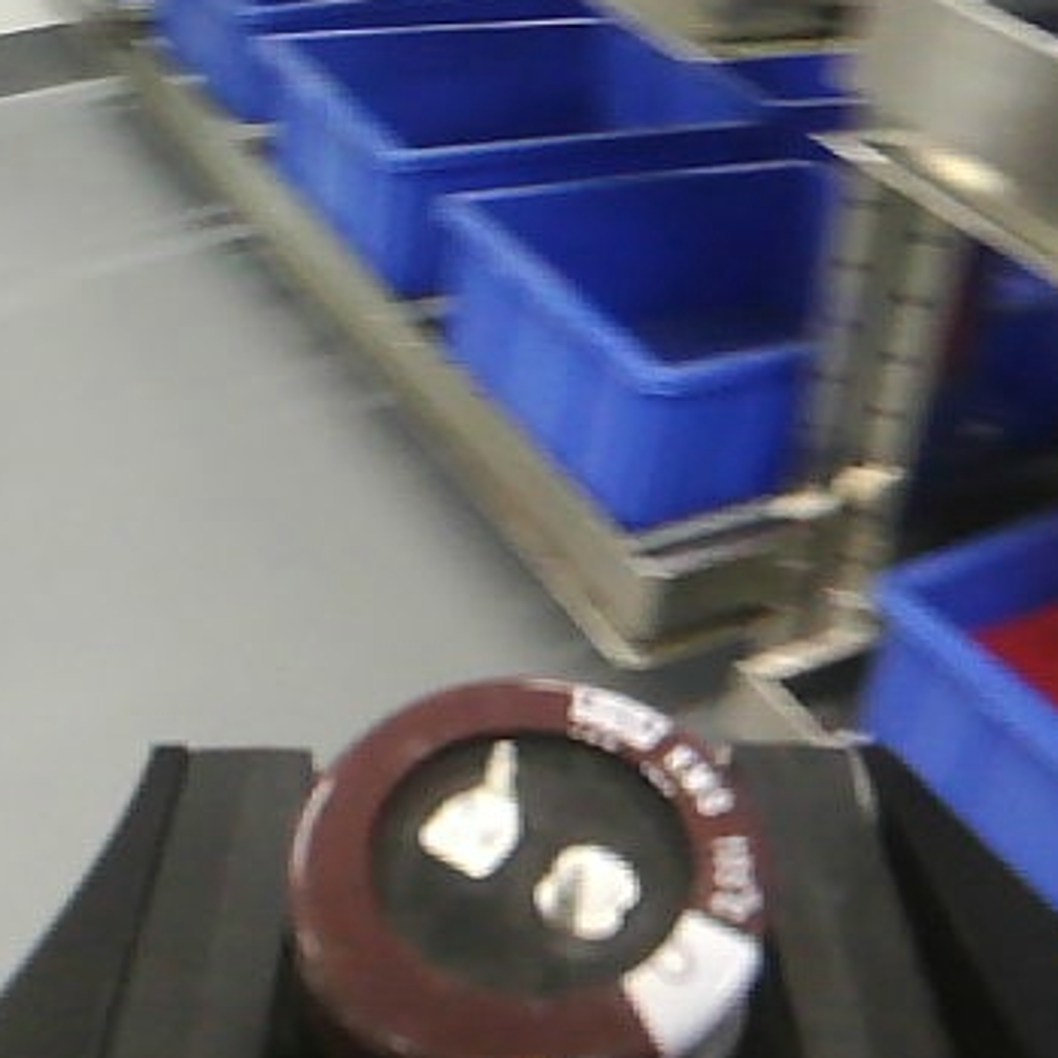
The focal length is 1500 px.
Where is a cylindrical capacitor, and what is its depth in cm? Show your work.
Location: (529, 859)
Endpoints: (298, 953), (759, 953)
Apparent span = 759 - 298 = 461 px
True span: about 3.0 cm
Depth = focal length * true span / apparent span = 1500 * 3.0 / 461 = 9.8 cm
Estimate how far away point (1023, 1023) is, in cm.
8.6
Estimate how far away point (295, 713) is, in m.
1.496
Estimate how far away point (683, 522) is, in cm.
137.6
